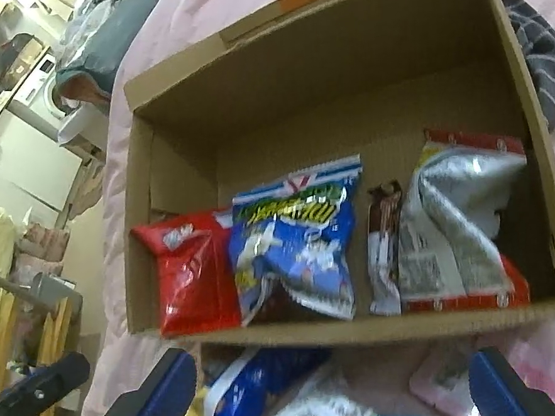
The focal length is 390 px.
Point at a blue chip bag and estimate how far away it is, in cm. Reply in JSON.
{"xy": [295, 239], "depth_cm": 24.9}
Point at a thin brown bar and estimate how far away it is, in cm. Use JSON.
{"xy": [384, 245], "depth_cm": 25.0}
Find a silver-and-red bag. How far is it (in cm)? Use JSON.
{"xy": [464, 220], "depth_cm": 18.7}
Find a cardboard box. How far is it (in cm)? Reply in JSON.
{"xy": [549, 182], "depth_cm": 14.4}
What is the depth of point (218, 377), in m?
0.226
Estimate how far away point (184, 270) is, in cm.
25.3
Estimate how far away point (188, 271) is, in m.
0.253
